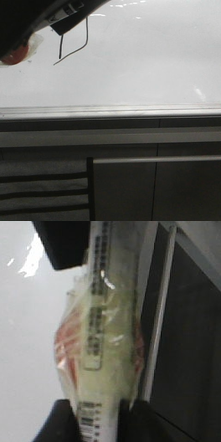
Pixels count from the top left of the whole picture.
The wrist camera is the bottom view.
The point at x=97, y=356 sits 4.3 inches from the camera.
The marker at x=106, y=255 sits 4.4 inches from the camera.
The point at x=107, y=423 sits 4.3 inches from the camera.
